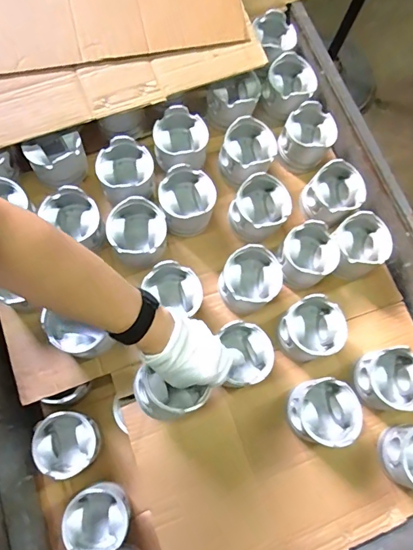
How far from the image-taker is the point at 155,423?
63.4cm

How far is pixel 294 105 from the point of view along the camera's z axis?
29.13 inches

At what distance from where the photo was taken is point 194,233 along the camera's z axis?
71.8 centimetres

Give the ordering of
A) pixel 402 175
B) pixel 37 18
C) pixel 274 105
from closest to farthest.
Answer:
pixel 37 18 < pixel 274 105 < pixel 402 175

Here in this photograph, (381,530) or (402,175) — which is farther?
(402,175)

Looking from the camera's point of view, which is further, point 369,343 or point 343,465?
point 369,343

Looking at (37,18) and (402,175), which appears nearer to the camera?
(37,18)

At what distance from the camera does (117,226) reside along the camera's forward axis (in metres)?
0.64

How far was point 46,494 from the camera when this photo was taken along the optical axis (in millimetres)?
652

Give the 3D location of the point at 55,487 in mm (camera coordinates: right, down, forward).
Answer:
(-243, 342, 660)

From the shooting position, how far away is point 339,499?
0.62 m

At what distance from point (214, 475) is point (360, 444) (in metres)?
0.24

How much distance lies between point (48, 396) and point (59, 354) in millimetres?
64

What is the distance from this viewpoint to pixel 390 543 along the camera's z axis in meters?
0.58

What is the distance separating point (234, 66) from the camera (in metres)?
0.69

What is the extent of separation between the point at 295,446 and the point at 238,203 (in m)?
0.40

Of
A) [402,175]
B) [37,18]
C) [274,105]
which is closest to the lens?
[37,18]

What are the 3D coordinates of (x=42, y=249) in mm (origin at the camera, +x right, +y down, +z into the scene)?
(-136, -21, 337)

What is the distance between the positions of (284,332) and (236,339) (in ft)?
0.25

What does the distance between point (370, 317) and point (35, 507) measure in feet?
2.02

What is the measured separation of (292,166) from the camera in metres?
0.76

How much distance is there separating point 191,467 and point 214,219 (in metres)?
0.40

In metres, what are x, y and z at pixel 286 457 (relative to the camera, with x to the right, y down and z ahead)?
(0.124, 0.283, 0.633)
